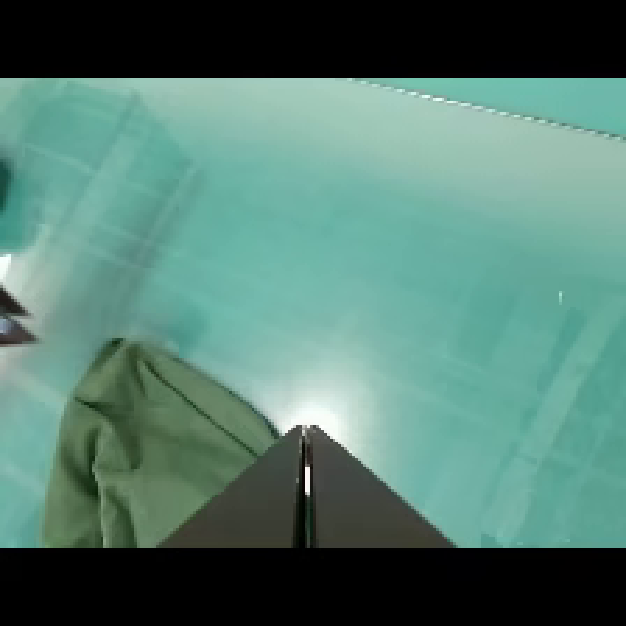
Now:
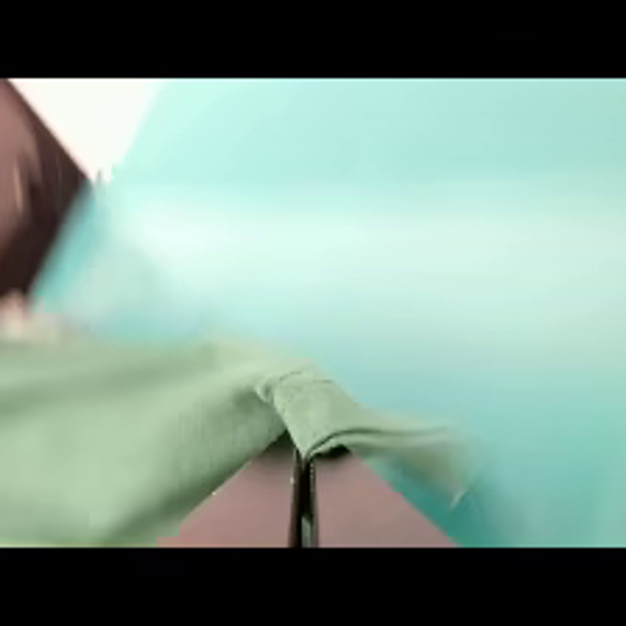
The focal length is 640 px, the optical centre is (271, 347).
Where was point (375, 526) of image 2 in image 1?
moved
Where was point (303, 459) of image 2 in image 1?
on the gripper
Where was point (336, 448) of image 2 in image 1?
on the gripper
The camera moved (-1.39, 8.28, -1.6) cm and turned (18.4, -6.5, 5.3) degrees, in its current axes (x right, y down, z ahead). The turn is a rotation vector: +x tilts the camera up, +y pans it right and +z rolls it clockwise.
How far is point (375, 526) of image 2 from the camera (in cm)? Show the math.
Match in image 1: it moved, so can't triangulate
Depth ~ 10.9 cm
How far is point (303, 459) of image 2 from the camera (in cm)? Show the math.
Match in image 1: it moves with the camera, so can't triangulate
Depth ~ 14.7 cm
